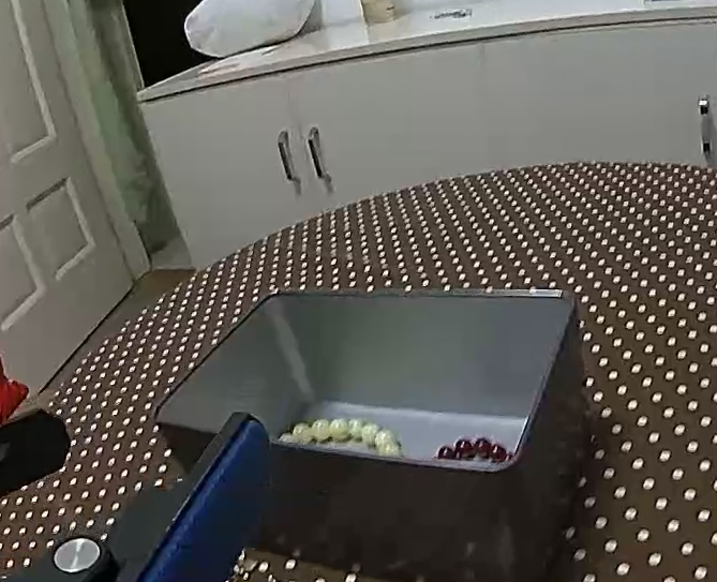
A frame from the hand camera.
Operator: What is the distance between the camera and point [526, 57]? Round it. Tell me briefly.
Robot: Looks like 95 centimetres.
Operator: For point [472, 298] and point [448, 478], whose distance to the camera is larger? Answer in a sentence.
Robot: Point [472, 298] is the more distant one.
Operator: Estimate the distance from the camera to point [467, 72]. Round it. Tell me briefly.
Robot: Looks like 101 centimetres.
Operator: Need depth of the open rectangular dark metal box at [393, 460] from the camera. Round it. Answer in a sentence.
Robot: The open rectangular dark metal box at [393, 460] sits about 19 centimetres away.
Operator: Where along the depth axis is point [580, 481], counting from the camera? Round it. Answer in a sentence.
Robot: That's 24 centimetres.
